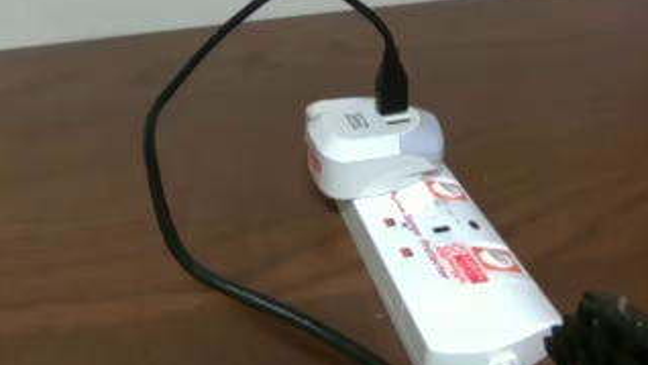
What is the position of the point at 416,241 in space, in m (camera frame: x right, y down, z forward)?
(0.043, 0.028, 0.333)

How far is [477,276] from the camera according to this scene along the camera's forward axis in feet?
1.04

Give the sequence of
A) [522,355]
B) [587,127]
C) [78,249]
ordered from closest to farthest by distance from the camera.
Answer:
1. [522,355]
2. [78,249]
3. [587,127]

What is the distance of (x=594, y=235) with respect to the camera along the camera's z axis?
376 millimetres

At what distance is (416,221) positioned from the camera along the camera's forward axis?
344mm

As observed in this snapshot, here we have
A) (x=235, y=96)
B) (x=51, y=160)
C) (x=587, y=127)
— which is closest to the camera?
(x=51, y=160)

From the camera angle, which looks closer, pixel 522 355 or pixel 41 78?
pixel 522 355

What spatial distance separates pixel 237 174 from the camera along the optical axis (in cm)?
41.4

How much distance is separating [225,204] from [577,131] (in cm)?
23.8

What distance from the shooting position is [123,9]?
56.6cm

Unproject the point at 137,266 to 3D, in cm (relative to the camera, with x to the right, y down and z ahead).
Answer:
(-9.9, 4.4, 34.5)

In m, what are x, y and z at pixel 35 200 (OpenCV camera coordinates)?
(-0.177, 0.012, 0.388)

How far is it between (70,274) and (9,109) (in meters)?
0.20

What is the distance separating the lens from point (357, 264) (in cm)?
35.2

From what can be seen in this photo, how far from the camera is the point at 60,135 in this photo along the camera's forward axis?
1.464 ft

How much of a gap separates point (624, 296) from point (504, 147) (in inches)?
5.14

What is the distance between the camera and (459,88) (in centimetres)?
50.6

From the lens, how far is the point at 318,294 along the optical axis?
334 millimetres

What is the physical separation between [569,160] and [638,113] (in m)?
0.09

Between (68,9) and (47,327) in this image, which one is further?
(68,9)

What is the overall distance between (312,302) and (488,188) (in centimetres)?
13.8

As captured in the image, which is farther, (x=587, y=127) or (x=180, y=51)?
(x=180, y=51)

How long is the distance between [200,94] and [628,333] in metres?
0.44
